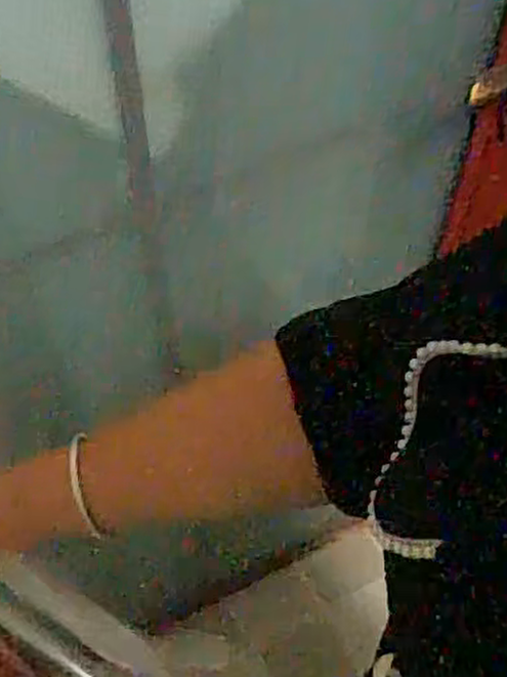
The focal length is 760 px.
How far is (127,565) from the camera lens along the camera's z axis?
1.625 ft

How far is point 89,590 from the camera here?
485 millimetres

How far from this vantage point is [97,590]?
0.486 metres

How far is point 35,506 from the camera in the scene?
487 mm

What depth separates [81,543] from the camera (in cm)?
48.5

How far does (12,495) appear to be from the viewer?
48.9cm

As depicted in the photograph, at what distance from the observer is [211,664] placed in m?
0.497
